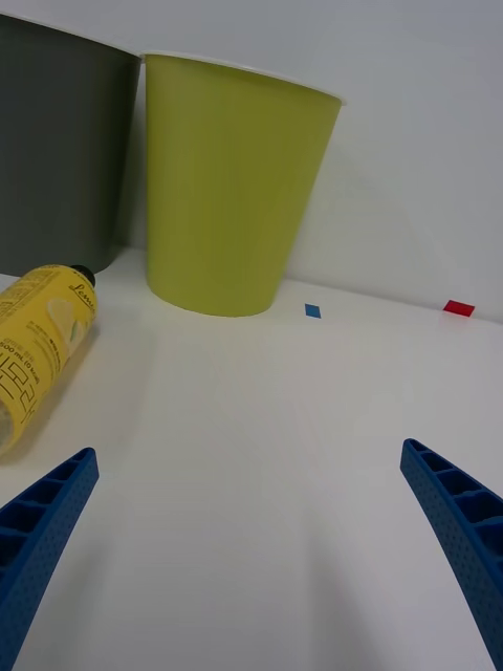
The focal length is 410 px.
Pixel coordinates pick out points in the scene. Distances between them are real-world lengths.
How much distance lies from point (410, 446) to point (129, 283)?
15.87 inches

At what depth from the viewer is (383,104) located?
49.8cm

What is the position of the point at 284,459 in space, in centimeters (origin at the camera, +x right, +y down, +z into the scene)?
(2.3, 8.3, 27.5)

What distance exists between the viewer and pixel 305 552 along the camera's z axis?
21.6 cm

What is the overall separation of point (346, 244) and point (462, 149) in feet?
0.61

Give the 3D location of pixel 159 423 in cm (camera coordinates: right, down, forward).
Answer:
(-6.2, 5.9, 28.2)

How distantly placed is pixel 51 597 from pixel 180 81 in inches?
14.35

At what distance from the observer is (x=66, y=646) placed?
159 millimetres

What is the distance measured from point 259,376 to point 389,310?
298mm

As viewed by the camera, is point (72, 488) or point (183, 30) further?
point (183, 30)

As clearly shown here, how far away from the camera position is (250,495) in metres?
0.24

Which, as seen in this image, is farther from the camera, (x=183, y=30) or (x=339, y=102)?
(x=183, y=30)

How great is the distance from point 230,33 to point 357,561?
0.54 m

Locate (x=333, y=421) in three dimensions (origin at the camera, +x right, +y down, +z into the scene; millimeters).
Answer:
(66, 67, 323)

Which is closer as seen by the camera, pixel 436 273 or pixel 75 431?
pixel 75 431

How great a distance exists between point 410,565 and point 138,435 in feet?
0.58

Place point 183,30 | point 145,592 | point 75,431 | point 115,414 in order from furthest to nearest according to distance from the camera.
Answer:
point 183,30, point 115,414, point 75,431, point 145,592

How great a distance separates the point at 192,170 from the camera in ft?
1.22

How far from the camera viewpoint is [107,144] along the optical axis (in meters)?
0.41

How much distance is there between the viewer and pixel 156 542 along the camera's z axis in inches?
8.05

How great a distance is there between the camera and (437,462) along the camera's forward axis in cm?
13.2

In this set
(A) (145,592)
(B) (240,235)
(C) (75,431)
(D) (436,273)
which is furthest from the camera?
(D) (436,273)

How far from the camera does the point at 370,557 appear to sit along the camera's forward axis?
0.727 ft
